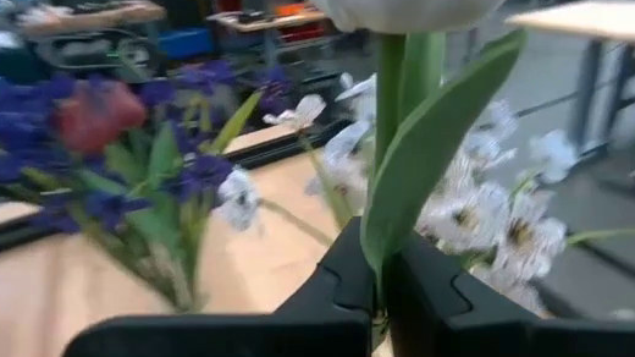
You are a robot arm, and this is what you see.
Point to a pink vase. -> not in view
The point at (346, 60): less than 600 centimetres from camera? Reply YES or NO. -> YES
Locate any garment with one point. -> not found
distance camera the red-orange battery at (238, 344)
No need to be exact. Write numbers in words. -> not in the image
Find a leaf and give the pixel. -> (423, 175)
